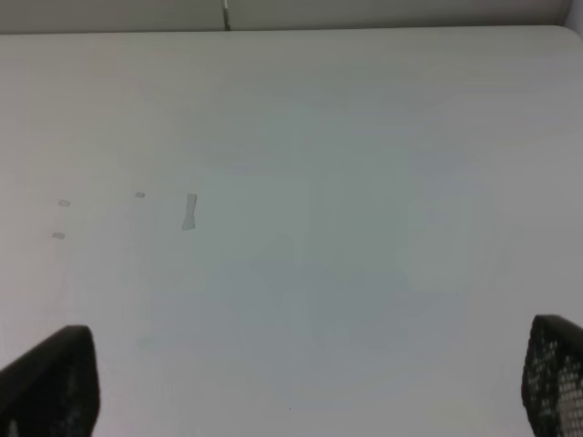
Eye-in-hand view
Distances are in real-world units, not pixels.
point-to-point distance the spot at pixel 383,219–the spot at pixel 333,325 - 11.9cm
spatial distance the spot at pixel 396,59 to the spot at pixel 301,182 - 24.1cm
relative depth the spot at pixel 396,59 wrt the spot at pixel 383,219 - 17.3cm
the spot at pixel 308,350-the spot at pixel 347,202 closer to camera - the spot at pixel 308,350
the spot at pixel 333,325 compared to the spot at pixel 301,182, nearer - the spot at pixel 333,325
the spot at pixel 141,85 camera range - 63.7cm
